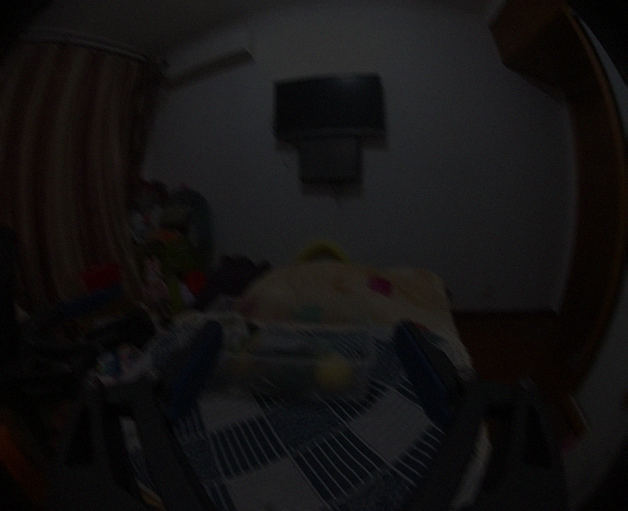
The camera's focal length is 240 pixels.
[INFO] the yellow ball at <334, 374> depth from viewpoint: 0.25 m
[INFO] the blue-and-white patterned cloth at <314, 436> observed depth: 0.21 m
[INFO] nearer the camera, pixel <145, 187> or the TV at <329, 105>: The TV at <329, 105>
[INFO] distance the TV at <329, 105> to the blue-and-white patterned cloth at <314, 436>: 1.63 m
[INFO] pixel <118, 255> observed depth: 1.43 m
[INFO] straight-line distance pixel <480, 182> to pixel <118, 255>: 2.64 m
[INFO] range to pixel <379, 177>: 1.44 m
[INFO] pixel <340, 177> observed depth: 1.44 m
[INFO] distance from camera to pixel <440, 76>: 1.11 m
